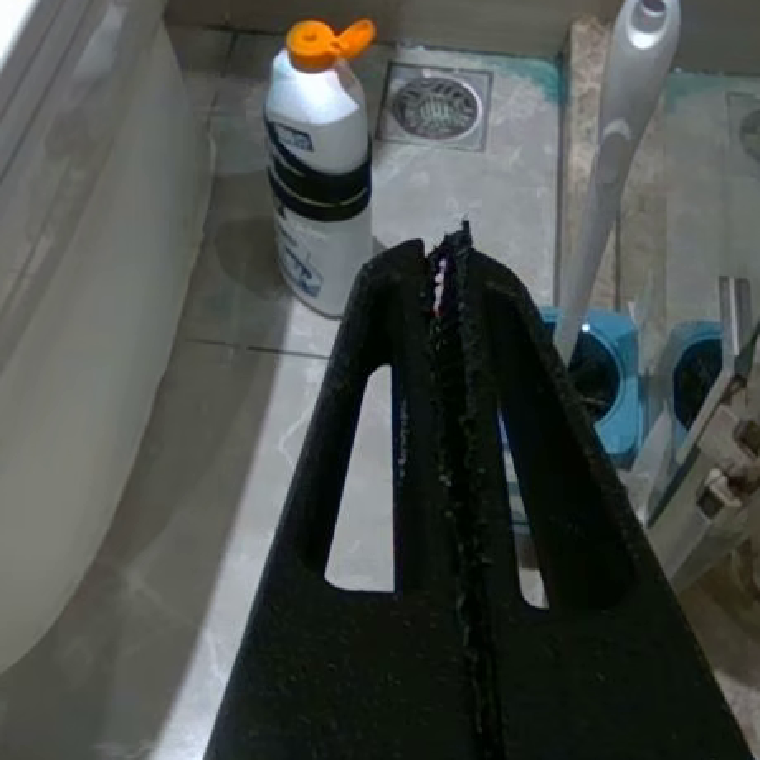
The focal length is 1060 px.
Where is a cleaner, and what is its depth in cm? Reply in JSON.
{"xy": [319, 169], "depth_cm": 70.1}
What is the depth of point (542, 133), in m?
0.939
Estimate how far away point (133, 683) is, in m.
0.680
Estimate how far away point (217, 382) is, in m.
0.810
